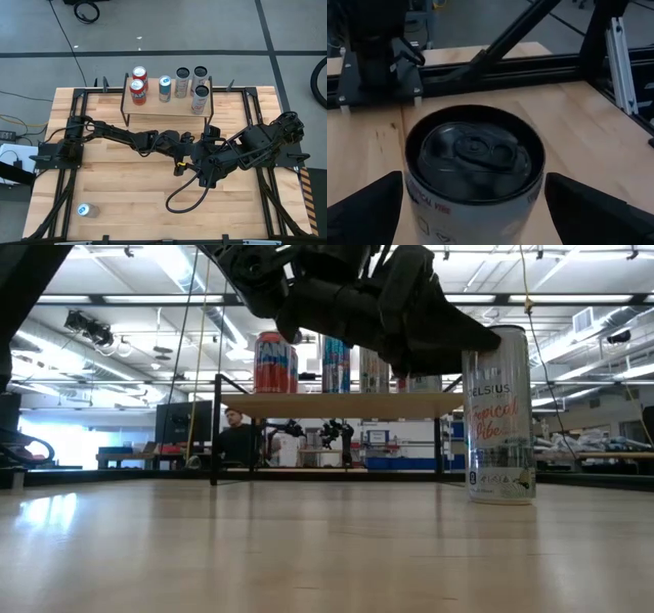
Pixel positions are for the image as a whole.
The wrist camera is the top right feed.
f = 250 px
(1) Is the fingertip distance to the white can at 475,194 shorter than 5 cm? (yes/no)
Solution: yes
